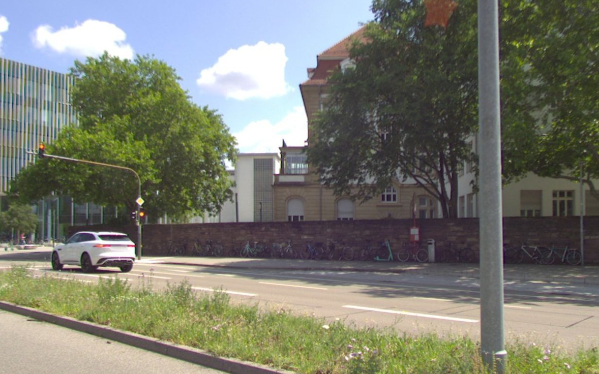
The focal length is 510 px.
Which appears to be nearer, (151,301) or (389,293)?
(151,301)

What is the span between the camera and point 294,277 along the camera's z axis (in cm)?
2095

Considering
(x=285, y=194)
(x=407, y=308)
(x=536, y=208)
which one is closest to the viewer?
(x=407, y=308)

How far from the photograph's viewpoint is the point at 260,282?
17.8 metres

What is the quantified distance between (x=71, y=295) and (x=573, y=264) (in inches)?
841

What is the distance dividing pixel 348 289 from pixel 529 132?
9.07m

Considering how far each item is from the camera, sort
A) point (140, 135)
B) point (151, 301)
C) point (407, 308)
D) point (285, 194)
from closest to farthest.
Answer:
point (151, 301) < point (407, 308) < point (140, 135) < point (285, 194)

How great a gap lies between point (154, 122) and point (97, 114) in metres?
8.90

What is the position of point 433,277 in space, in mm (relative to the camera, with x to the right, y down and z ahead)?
(5539, 3616, 20741)

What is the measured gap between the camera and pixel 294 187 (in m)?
47.4

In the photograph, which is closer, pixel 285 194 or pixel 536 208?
pixel 536 208

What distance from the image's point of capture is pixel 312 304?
11.2 m

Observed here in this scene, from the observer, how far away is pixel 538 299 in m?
13.3

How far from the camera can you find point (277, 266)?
25.9 meters

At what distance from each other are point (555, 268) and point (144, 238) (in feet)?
92.8

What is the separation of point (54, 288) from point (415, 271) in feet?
50.1

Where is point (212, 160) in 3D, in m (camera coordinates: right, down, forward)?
(-6.74, -1.99, 39.37)

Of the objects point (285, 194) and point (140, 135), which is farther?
point (285, 194)

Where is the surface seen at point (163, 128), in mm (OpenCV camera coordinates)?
(-10469, -4330, 39394)

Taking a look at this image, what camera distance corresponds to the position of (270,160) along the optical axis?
7361cm

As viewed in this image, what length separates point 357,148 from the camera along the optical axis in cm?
2605

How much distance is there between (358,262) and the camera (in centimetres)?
2752

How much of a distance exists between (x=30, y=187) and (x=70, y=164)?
3.68m
